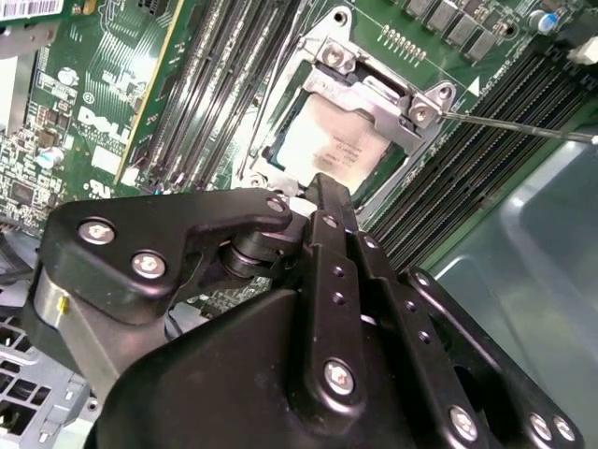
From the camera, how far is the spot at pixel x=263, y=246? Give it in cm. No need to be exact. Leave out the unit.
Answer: 11
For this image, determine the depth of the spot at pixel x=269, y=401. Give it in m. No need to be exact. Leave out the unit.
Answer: 0.06
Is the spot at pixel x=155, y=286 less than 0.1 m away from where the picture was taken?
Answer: Yes
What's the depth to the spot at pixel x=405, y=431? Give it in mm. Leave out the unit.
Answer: 67
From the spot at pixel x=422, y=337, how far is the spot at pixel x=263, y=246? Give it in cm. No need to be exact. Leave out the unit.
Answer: 5
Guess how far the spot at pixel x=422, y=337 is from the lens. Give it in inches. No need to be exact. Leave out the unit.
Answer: 3
